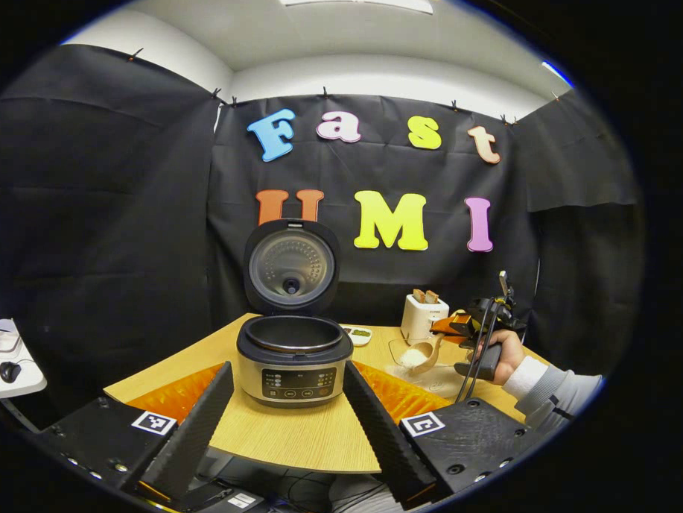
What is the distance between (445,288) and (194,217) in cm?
124.7

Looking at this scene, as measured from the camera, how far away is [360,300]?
1048mm

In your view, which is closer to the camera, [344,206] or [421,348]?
[421,348]

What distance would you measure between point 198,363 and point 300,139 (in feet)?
3.933

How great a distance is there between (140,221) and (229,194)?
475 millimetres

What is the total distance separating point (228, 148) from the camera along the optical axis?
3.472 feet

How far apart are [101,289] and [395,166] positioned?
141.8 centimetres

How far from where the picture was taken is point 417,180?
1.105 meters

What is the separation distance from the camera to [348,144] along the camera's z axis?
110.2 cm

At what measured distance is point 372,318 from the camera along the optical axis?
1.047 m

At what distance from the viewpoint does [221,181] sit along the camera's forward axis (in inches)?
40.90

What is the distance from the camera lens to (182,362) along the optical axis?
1.405 ft

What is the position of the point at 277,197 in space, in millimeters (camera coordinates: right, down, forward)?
(-297, -324, 1072)

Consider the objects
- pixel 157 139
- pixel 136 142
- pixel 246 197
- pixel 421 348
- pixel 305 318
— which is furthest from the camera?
pixel 246 197

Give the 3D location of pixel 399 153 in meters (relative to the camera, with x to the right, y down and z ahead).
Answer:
(0.323, -0.601, 1.107)

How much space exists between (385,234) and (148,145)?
3.812 ft

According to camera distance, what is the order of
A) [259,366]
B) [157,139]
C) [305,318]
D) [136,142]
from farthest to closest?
1. [157,139]
2. [136,142]
3. [305,318]
4. [259,366]

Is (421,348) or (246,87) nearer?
(421,348)

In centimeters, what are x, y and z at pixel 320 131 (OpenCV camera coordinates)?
(-7.9, -74.6, 109.3)

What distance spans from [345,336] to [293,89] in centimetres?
154.7

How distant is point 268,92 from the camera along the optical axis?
1.110 m

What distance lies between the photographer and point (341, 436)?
27.7 cm

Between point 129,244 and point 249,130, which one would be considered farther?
point 249,130
